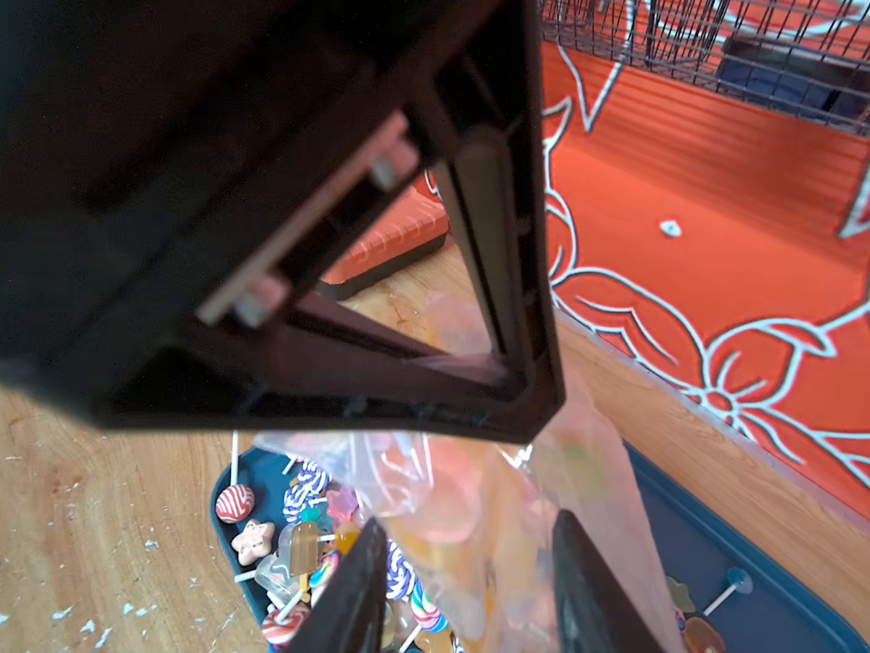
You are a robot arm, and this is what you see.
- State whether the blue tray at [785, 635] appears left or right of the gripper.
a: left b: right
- b
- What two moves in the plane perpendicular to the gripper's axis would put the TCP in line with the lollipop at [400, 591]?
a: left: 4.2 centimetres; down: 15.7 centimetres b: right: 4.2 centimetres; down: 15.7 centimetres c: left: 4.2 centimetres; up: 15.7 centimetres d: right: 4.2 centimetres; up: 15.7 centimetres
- a
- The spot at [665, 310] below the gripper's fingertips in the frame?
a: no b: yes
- a
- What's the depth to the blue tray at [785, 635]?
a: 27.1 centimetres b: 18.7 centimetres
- a
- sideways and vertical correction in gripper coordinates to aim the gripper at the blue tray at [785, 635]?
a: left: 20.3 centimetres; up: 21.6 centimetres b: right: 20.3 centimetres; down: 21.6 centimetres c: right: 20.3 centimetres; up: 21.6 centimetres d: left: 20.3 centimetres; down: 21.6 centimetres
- b
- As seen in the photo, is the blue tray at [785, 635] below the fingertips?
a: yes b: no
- a
